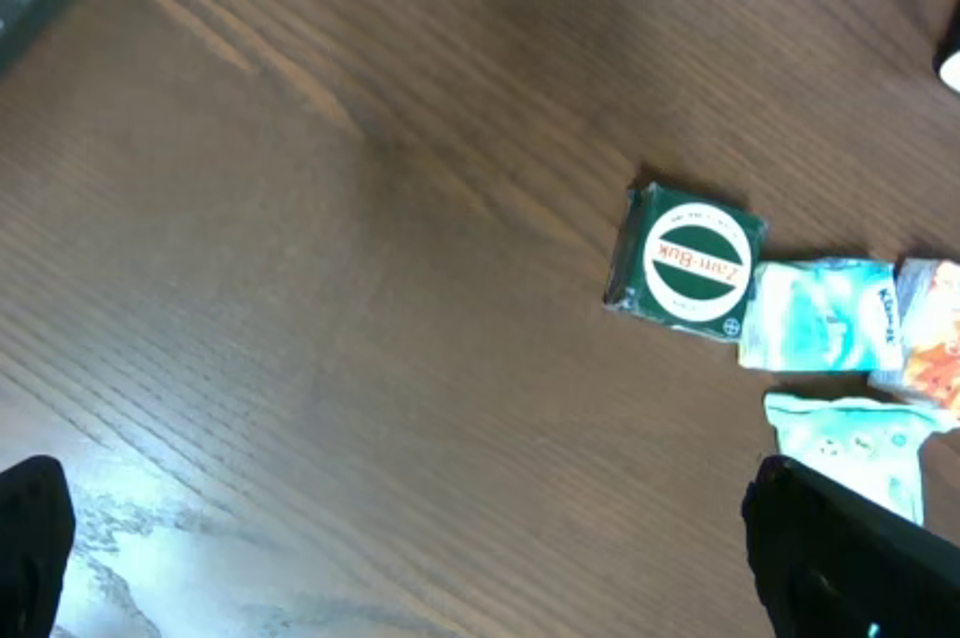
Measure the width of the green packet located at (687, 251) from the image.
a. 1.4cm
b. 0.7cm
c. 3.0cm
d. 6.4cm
d
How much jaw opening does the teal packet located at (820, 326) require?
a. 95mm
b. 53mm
b
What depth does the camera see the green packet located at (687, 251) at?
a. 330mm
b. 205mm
a
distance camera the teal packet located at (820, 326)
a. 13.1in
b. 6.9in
a
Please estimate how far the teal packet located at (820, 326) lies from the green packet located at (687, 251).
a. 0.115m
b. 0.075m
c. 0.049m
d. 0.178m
b
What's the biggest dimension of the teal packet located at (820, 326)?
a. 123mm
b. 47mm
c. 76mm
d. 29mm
c
